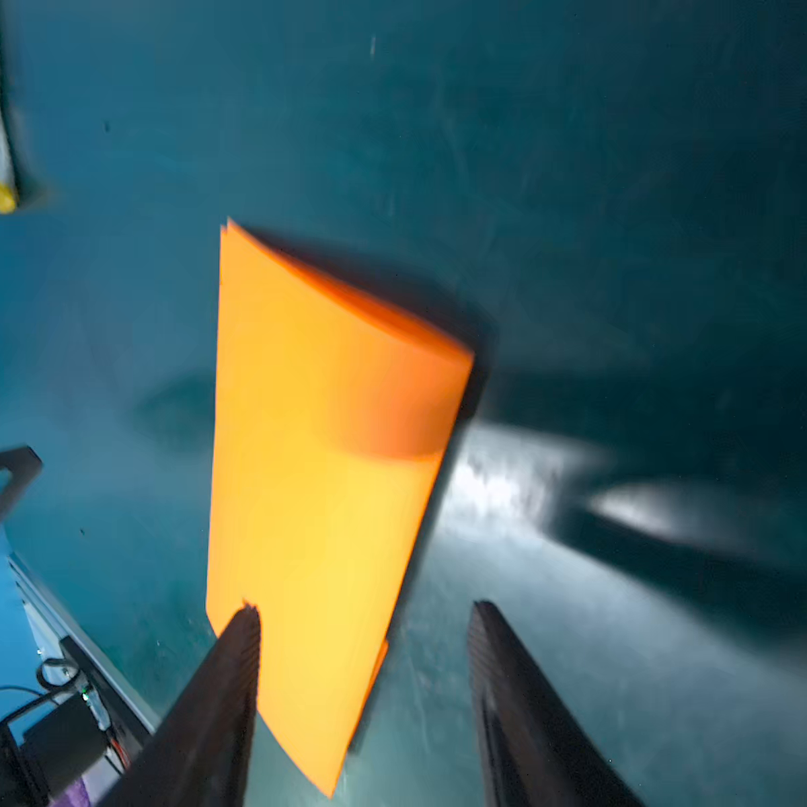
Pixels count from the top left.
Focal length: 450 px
Query: How much should the hand move in the plane at right angles to the fingers to point right at the orange paper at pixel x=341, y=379?
Result: 1 millimeter to the left, 29 millimeters up
Query: After going 80 millimeters forward, am I still short of the orange paper? True or false?
Result: False
